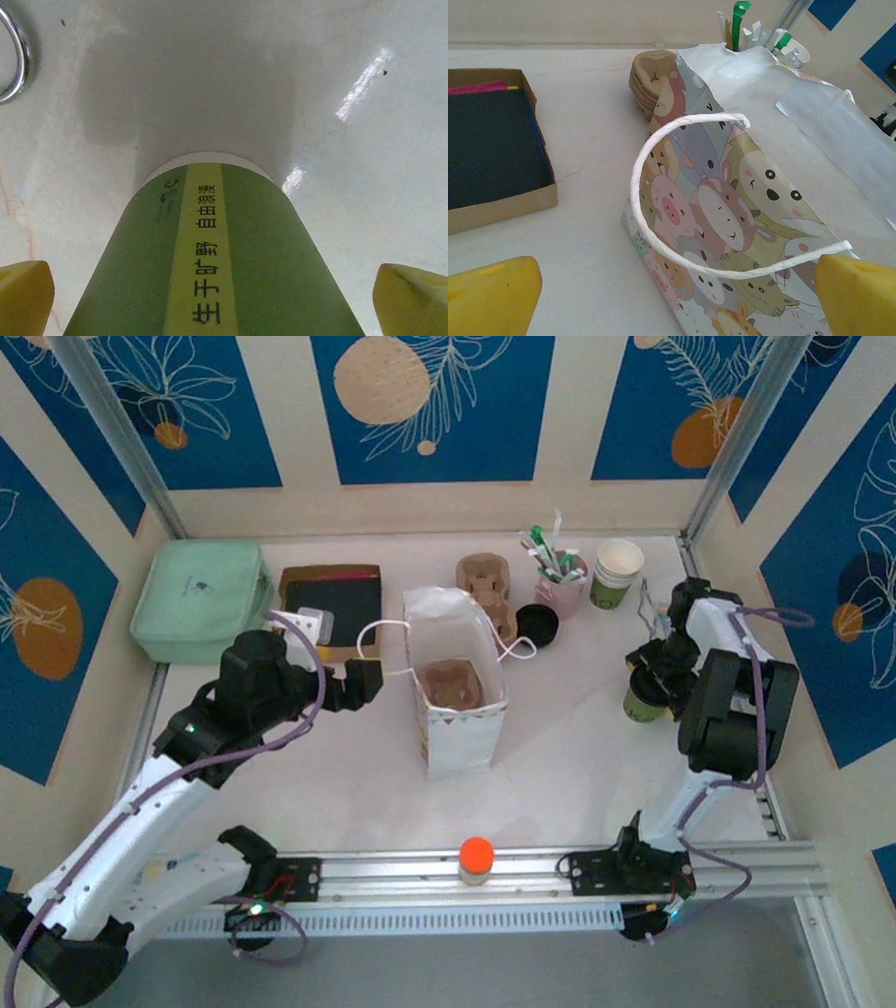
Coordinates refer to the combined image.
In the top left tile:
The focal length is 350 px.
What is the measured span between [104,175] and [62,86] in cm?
3.6

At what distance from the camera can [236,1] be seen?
10.2 cm

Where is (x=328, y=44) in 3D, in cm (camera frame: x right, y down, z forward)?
(3.3, -4.0, 11.1)

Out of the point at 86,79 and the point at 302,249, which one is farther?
the point at 86,79

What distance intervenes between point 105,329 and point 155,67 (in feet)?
0.258

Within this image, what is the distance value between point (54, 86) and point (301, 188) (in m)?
0.098

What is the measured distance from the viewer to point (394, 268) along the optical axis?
0.090 m

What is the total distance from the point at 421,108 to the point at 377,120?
15 mm

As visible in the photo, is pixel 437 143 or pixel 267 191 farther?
pixel 437 143

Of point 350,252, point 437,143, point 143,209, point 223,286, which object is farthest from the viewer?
point 350,252

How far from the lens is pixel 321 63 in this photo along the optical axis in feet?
0.372

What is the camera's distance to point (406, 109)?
123mm

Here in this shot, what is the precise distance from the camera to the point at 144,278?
72 millimetres

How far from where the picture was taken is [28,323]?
3.27 inches

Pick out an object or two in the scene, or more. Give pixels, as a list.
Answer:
- bent metal wire (25,58)

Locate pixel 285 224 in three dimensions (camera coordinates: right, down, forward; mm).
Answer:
(16, 15, 94)

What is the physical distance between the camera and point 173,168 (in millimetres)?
121

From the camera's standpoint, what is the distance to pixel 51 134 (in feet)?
0.395
